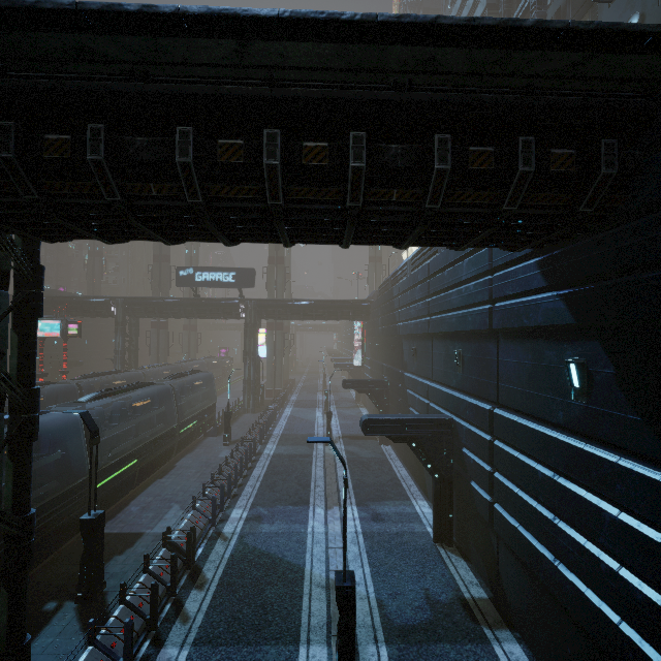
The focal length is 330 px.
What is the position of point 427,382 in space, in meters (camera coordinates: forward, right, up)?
(16.41, 4.79, -2.59)

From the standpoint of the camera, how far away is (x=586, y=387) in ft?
22.2

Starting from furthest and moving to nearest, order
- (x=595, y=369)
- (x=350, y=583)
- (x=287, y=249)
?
(x=287, y=249) → (x=350, y=583) → (x=595, y=369)

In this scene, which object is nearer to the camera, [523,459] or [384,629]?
[523,459]

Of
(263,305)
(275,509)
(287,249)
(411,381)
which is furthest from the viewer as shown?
(287,249)

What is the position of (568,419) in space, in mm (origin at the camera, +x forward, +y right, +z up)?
(7262, 5231, -1963)

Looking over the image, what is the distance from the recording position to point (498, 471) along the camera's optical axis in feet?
33.3

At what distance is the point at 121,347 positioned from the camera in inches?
1369

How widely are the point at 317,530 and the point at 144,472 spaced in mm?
10654

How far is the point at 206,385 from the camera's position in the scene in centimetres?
3011

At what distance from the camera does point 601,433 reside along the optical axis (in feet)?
21.0

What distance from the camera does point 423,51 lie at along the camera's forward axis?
4.72 metres

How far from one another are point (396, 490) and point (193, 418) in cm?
1574

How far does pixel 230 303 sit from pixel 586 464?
3256 centimetres

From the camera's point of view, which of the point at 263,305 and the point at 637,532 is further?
the point at 263,305

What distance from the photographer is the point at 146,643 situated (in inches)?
336

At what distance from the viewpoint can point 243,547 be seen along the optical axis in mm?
12578

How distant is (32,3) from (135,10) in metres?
1.26

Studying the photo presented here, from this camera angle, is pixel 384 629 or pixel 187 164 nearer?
pixel 187 164

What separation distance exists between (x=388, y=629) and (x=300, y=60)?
1312 centimetres

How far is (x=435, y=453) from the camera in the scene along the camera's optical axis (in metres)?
12.9

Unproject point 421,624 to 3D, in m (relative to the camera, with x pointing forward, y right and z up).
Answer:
(9.28, 2.57, -8.25)

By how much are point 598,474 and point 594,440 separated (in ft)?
2.83
